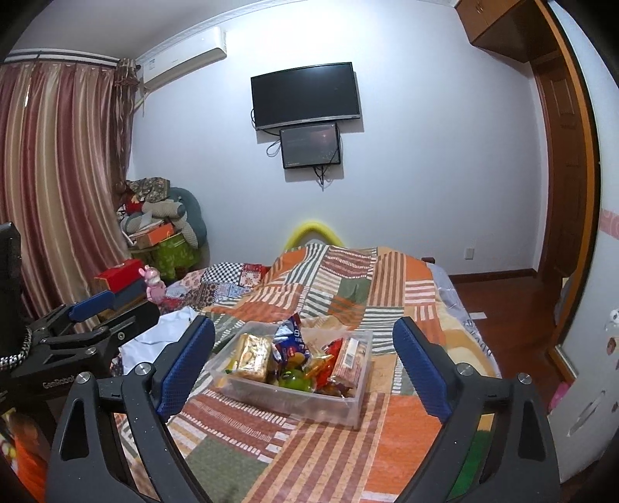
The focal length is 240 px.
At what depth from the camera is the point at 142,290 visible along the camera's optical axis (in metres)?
1.059

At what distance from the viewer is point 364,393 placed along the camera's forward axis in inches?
13.35

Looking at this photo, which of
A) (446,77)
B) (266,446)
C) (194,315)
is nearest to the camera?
(266,446)

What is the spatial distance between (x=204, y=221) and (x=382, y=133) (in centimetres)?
152.2

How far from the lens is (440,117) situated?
1262 mm

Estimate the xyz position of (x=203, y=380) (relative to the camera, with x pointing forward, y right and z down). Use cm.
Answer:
(39.8, -19.5, 24.4)

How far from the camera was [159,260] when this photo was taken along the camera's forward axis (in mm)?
1501

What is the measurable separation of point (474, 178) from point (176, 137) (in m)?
2.386

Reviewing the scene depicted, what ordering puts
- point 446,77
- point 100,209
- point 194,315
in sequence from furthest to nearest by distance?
1. point 100,209
2. point 446,77
3. point 194,315

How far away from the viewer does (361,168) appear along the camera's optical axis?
1517 mm

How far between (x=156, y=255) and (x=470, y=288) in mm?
2409

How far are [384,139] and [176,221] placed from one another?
5.341ft

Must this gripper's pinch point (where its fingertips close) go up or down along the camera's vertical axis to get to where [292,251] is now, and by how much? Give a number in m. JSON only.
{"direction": "up", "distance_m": 0.059}

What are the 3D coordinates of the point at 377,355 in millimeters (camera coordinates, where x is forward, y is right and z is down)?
(450, 155, 203)

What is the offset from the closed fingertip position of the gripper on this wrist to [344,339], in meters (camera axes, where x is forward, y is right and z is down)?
(0.261, 0.071, 0.105)

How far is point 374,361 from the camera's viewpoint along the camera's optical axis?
415 millimetres

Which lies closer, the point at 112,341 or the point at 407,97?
the point at 112,341

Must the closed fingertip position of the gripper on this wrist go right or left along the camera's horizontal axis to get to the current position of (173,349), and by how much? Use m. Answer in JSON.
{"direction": "left", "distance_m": 0.056}

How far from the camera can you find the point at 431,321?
53.9 cm

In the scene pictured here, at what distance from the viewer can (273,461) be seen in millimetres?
224

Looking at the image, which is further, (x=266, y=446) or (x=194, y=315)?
(x=194, y=315)

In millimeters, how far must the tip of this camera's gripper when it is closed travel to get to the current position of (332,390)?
242

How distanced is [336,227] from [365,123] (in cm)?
77.2

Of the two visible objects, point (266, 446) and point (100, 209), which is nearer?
point (266, 446)

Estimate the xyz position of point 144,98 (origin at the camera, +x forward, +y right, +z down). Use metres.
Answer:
(1.511, -1.502, -1.504)

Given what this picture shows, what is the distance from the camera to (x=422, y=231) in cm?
160.0

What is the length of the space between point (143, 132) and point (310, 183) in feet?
5.511
